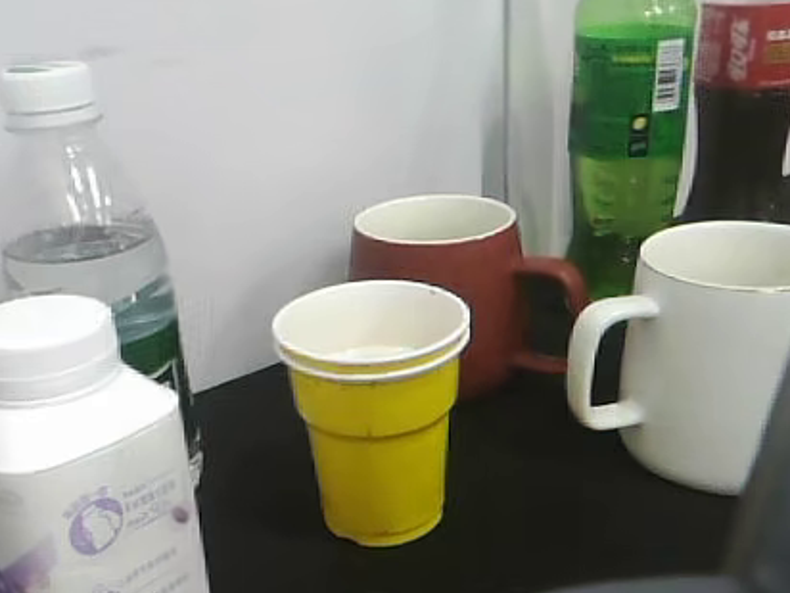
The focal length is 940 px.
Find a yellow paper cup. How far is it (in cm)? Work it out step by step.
Pixel: (409, 325)
Opposite edges: (371, 283), (371, 545)
Apparent span = 545 − 283 = 262 px
Actual span ≈ 10.3 cm
Distance = focal length × actual span / apparent span = 940 × 10.3 / 262 = 37.0 cm
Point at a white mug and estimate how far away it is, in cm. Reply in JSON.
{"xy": [729, 288], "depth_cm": 34.5}
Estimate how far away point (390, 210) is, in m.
0.470
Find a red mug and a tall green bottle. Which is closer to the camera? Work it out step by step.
Red mug: at (426, 248), depth ≈ 41.6 cm
Tall green bottle: at (635, 33), depth ≈ 46.8 cm
Comparison: 41.6 < 46.8
Closer to the camera: red mug
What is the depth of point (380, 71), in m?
0.497
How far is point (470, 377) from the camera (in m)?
0.443
